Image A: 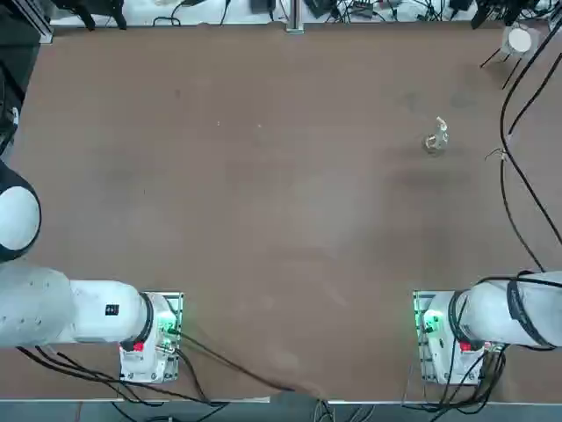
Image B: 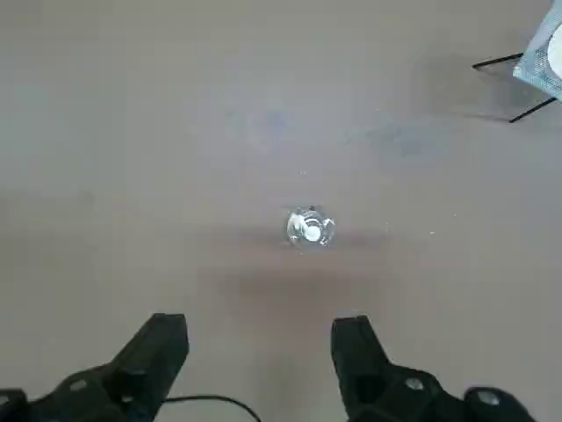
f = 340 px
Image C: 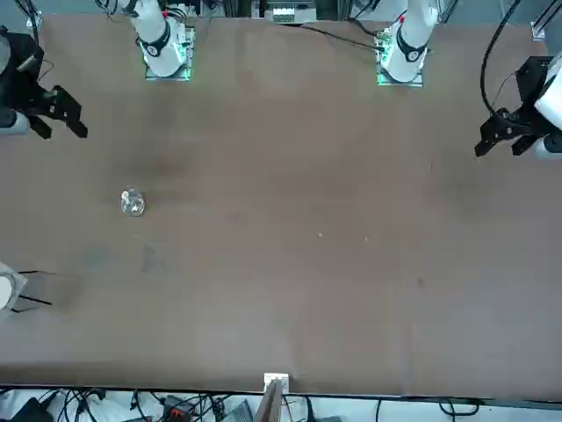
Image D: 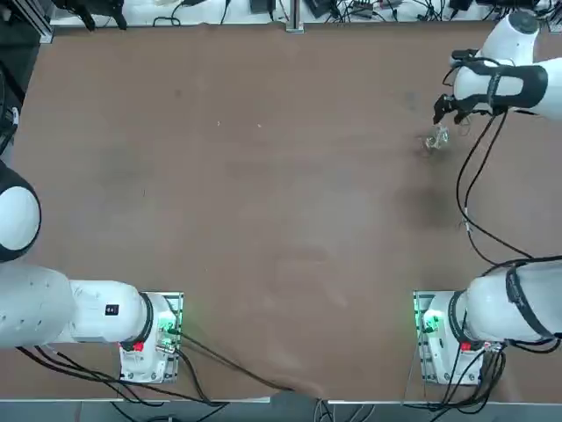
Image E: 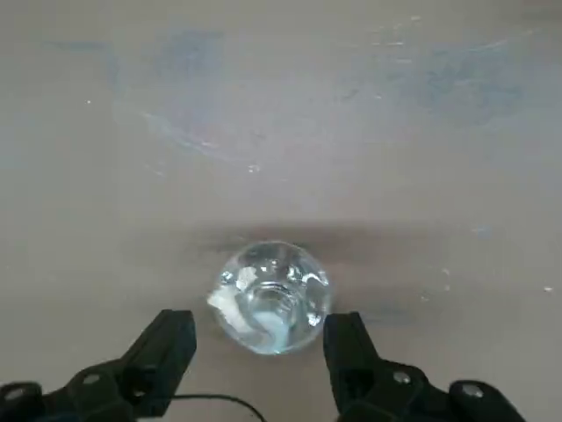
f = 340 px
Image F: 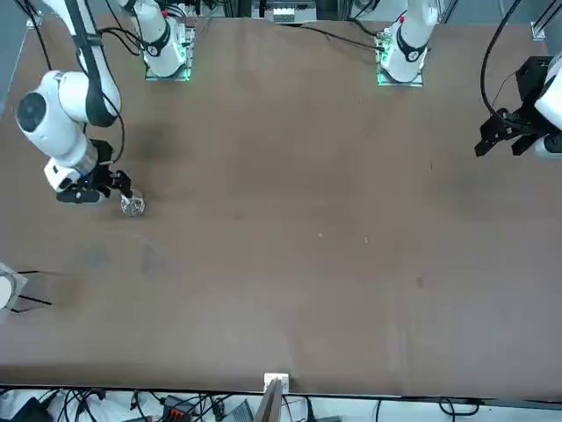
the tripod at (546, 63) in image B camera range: 44.6 centimetres
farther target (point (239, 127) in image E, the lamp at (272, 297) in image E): point (239, 127) in image E
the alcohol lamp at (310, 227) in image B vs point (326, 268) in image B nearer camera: the alcohol lamp at (310, 227) in image B
